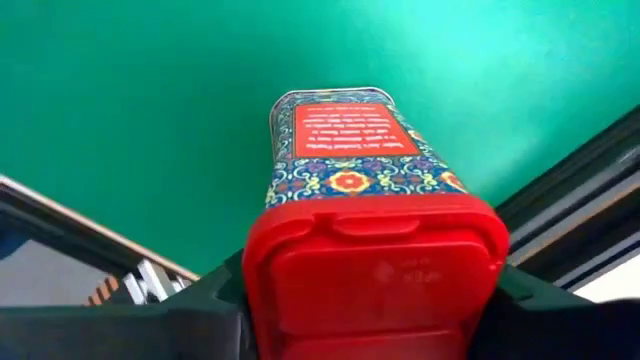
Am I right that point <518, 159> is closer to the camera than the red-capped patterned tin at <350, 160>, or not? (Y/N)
N
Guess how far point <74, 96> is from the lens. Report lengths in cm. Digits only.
11.2
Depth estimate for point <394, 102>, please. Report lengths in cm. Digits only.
12.8
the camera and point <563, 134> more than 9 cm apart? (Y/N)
Y
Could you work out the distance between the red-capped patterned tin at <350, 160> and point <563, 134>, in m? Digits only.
0.127
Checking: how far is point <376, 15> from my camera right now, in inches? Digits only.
4.3
